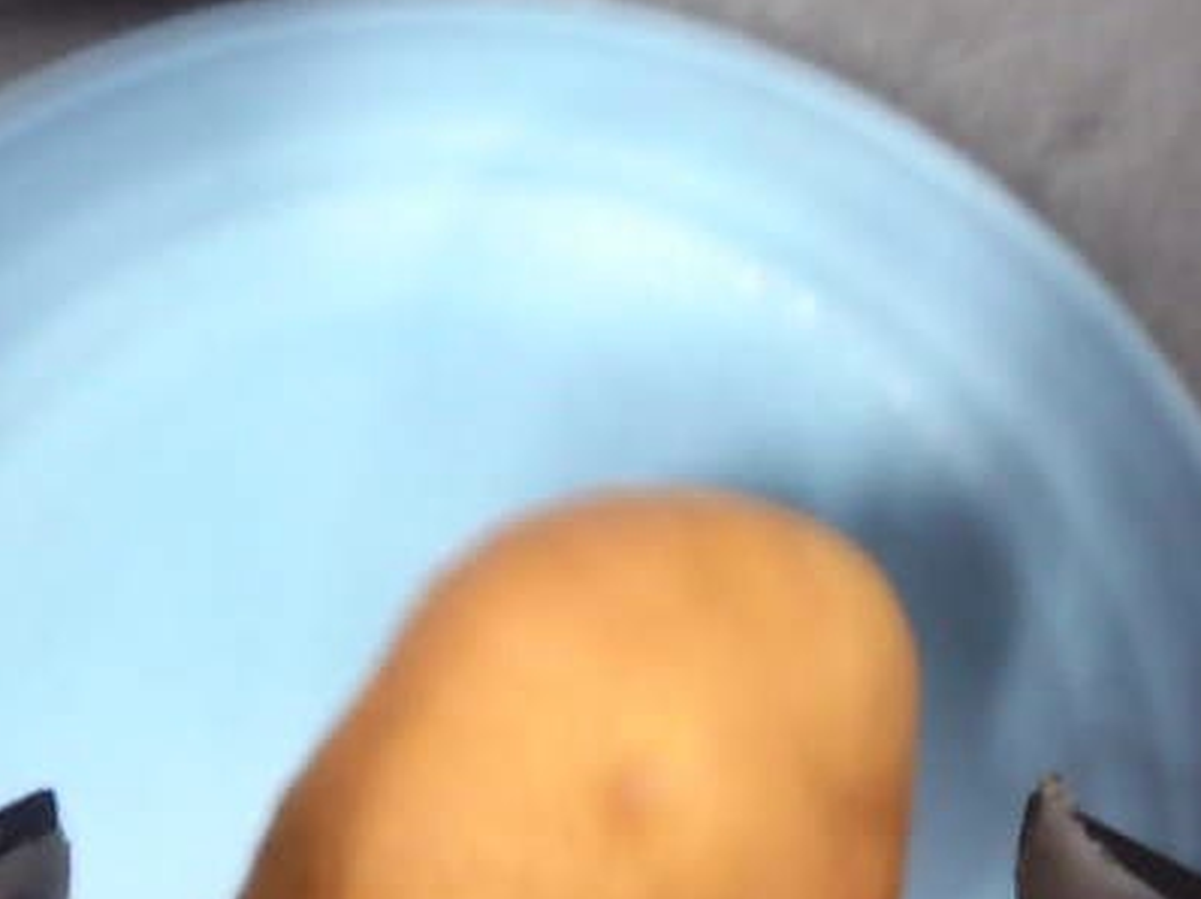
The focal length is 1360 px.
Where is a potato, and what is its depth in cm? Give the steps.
Position in the image: (586, 876)
Opposite edges: (242, 891), (900, 891)
Apparent size = 900 − 242 = 658 px
Actual size ≈ 5.9 cm
Distance = focal length × actual size / apparent size = 1360 × 5.9 / 658 = 12.2 cm
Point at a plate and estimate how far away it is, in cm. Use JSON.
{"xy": [167, 390], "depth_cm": 17.8}
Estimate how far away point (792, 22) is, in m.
0.185
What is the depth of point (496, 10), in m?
0.161
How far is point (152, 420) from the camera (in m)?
0.178
